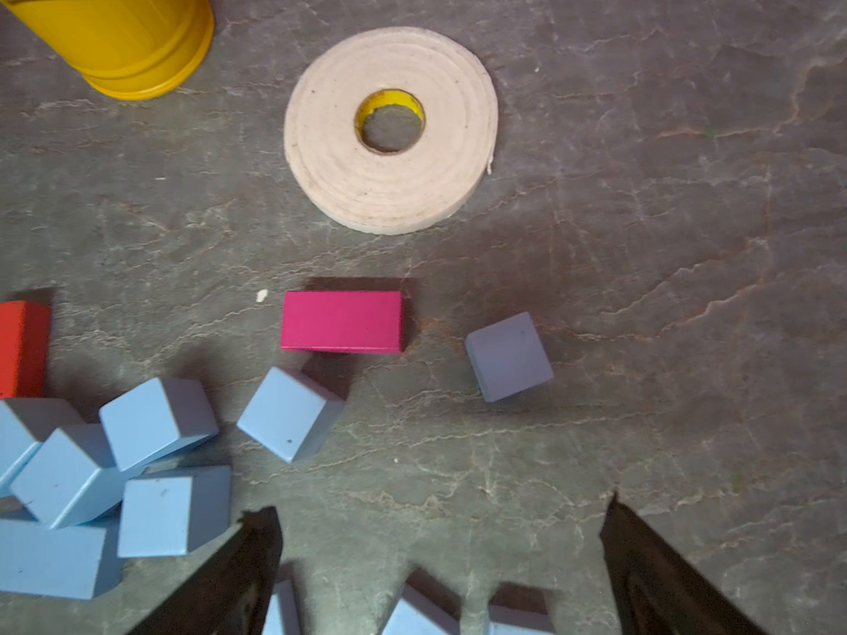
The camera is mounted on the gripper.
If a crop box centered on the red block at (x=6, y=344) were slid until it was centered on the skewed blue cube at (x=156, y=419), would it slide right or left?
right
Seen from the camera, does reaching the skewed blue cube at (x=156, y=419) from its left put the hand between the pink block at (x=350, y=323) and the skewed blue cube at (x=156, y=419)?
no
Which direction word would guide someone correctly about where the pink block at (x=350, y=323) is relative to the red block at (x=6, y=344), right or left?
right
